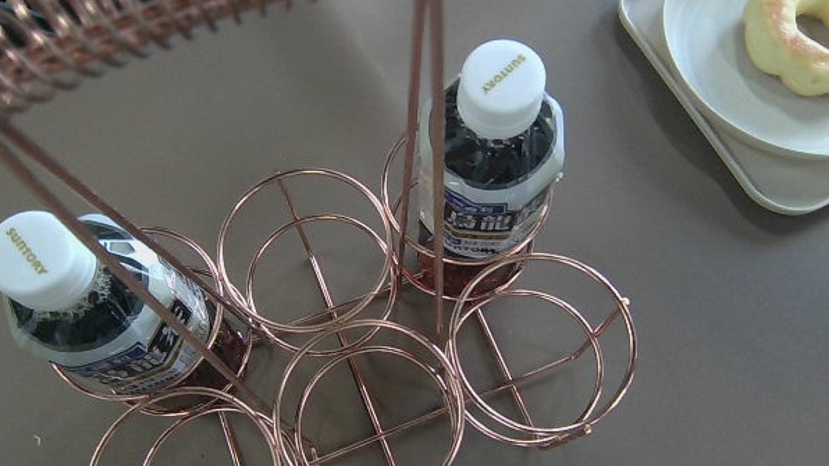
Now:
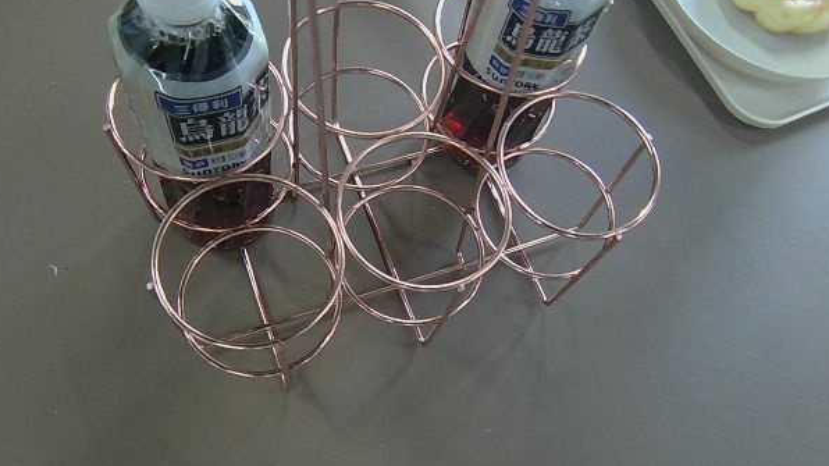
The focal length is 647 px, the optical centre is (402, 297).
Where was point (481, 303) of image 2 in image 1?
[470, 447]
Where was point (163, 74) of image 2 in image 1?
[54, 347]
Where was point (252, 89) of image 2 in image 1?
[157, 334]
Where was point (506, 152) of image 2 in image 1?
[479, 301]
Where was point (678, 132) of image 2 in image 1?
[691, 228]
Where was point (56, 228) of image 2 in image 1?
[39, 395]
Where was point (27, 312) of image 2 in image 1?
out of view
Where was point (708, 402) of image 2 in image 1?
out of view
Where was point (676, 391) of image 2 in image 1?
out of view
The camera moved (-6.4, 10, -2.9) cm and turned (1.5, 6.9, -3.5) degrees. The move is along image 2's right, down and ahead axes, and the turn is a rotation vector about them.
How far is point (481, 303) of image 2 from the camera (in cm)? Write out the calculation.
Match in image 1: (470, 447)
Lens distortion: small
Corrected for the turn = (470, 447) rotated by (-1.5, -6.9, 3.5) degrees = (382, 466)
Shift in y = 466 − 303 = 163 px
Pixels from centre = 466 − 297 = 169 px
Depth = (focal length × move down − pixels from centre × move ahead) / shift = (647 × 10 − 169 × (-2.9)) / 163 = (6470 − (-490.1)) / 163 = 6960.1 / 163 = 42.7 cm
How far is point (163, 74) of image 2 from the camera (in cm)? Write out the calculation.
Match in image 1: (54, 347)
Lens distortion: small
Corrected for the turn = (54, 347) rotated by (-1.5, -6.9, 3.5) degrees = (-58, 343)
Shift in y = 343 − 74 = 269 px
Pixels from centre = 343 − 297 = 46 px
Depth = (focal length × move down − pixels from centre × move ahead) / shift = (647 × 10 − 46 × (-2.9)) / 269 = (6470 − (-133.4)) / 269 = 6603.4 / 269 = 24.5 cm
